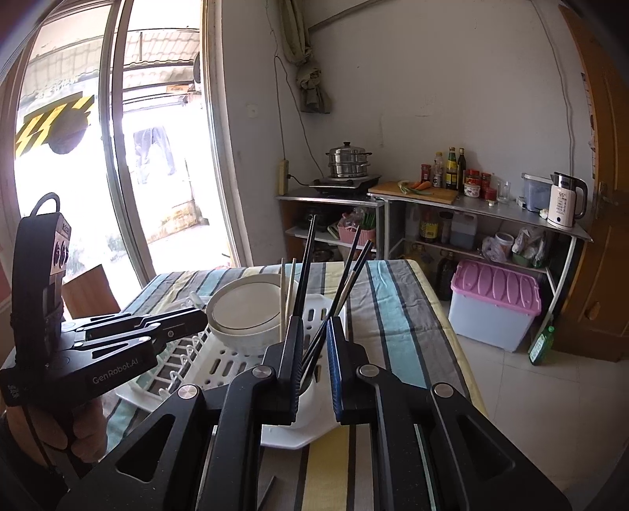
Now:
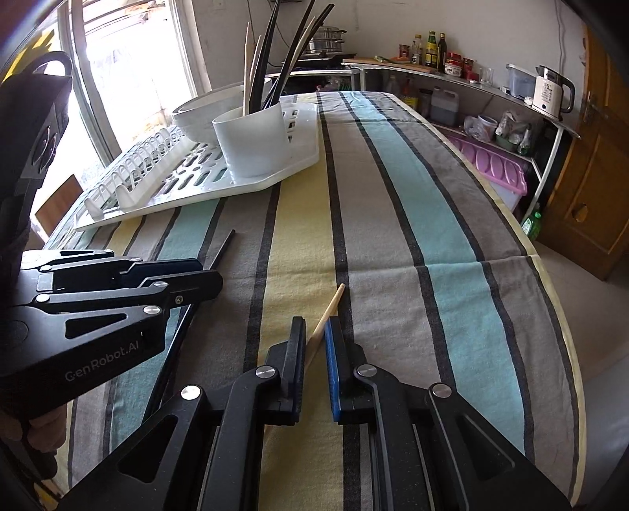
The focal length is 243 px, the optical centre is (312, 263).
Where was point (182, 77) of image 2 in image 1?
[215, 190]
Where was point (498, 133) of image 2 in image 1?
[514, 250]
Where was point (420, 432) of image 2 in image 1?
on the gripper
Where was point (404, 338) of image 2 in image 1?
out of view
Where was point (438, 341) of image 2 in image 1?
out of view
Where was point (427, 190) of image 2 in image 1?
hidden
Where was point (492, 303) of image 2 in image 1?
out of view
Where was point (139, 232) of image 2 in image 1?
hidden
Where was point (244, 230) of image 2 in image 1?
[283, 477]
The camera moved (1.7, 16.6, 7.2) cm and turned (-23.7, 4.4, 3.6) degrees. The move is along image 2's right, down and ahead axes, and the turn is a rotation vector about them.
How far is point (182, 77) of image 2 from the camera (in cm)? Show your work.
Same point in image 1: (215, 190)
Lens distortion: too large to triangulate
Depth by eye ≈ 98.0 cm
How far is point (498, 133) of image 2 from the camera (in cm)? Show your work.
Same point in image 1: (514, 250)
Lens distortion: too large to triangulate
Depth by eye ≈ 89.4 cm
